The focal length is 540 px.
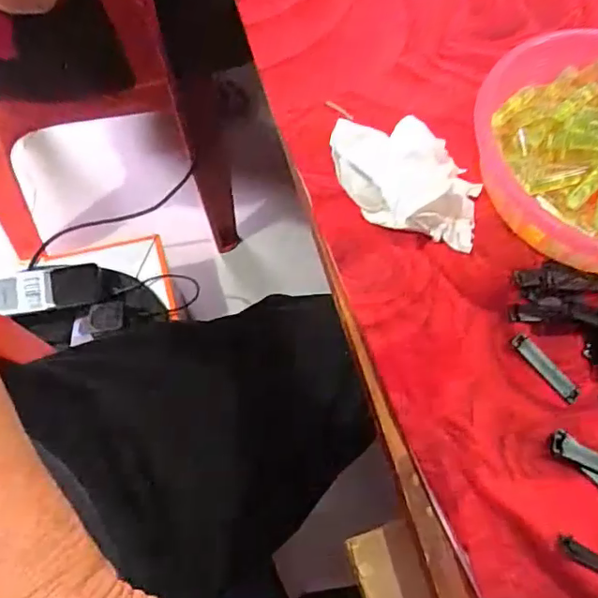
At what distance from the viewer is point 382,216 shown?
0.34 meters

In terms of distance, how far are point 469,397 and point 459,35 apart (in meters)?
0.28

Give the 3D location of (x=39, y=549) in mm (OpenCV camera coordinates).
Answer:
(-83, 80, 175)

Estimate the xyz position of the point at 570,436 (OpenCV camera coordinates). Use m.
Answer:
(0.145, 0.073, 0.292)

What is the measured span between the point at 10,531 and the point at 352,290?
0.21m

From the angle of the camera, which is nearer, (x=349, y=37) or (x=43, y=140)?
(x=349, y=37)

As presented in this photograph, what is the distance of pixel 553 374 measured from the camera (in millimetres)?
305

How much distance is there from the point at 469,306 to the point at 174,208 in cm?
65.7

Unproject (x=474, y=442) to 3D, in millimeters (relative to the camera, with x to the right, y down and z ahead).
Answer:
(92, 75, 286)

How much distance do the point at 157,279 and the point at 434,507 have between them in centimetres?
52.2

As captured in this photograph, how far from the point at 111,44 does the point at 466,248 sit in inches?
15.43

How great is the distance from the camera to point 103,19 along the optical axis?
485 millimetres

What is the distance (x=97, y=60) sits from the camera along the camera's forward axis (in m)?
0.53

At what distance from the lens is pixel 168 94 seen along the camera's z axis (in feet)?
1.87

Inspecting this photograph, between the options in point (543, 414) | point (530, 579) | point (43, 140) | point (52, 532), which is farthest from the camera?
point (43, 140)

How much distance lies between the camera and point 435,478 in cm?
28.0

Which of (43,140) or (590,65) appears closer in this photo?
(590,65)

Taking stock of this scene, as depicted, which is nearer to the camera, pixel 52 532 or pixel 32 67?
pixel 52 532

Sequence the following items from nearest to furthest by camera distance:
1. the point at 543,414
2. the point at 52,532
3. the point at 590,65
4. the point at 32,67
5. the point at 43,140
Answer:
1. the point at 52,532
2. the point at 543,414
3. the point at 590,65
4. the point at 32,67
5. the point at 43,140

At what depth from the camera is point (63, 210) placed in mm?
944

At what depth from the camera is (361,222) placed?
33.6 centimetres

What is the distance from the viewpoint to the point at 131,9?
0.47 metres

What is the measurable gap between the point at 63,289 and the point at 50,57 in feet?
0.88
